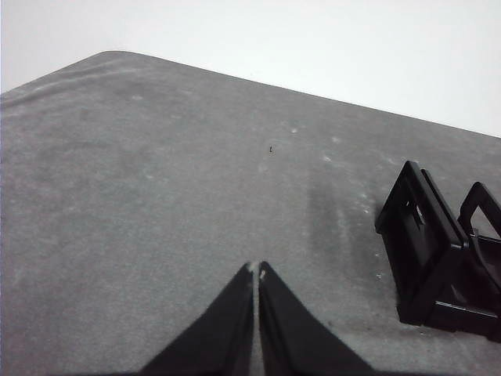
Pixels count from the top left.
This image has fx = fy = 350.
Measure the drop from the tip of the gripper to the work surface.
about 11.7 cm
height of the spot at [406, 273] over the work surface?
about 1.8 cm
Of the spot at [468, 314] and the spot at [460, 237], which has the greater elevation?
the spot at [460, 237]
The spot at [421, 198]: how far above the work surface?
about 7.3 cm
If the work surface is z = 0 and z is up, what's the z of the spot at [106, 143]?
about 0.0 cm
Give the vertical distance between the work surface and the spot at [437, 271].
about 5.5 cm
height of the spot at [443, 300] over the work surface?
about 2.5 cm
